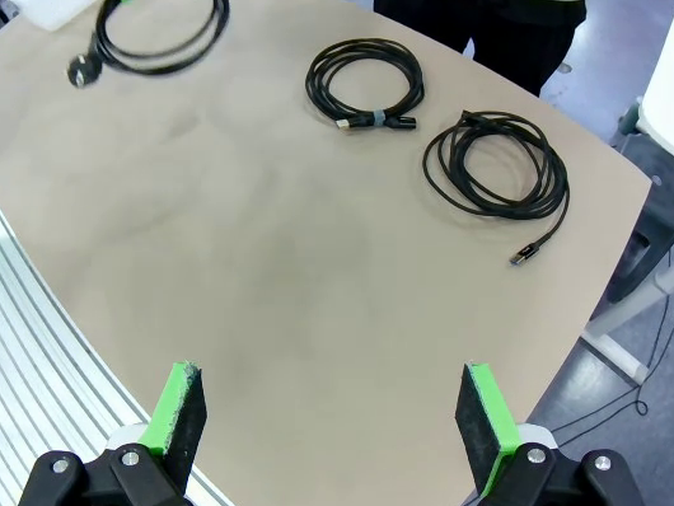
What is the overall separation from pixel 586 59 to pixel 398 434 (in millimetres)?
2086

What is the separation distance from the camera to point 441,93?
1.853ft

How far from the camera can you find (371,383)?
423mm

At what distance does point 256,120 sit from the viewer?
1.838ft

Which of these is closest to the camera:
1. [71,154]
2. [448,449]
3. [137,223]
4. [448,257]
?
[448,449]

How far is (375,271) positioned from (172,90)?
38.9 cm

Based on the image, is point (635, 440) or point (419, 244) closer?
point (419, 244)

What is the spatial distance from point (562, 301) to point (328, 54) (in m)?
0.43

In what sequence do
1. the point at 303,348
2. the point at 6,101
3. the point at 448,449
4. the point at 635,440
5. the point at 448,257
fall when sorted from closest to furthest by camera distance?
the point at 448,449
the point at 303,348
the point at 448,257
the point at 6,101
the point at 635,440

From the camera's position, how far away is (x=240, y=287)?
46.9 cm

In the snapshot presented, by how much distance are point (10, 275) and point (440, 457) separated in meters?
0.73

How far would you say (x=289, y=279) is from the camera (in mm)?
470

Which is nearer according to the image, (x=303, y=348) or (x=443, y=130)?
(x=303, y=348)

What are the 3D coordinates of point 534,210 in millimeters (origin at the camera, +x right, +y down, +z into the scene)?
(222, -48, 483)

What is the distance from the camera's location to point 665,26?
6.385 ft

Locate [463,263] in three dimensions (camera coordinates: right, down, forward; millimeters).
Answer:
(132, 11, 468)

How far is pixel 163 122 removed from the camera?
0.57 metres

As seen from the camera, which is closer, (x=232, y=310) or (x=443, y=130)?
(x=232, y=310)

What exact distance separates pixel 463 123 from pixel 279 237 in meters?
0.26

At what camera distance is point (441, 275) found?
1.522 ft

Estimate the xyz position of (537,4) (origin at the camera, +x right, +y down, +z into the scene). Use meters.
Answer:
(0.346, -0.424, 0.656)

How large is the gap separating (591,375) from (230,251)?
48.57 inches

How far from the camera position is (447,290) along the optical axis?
1.500ft
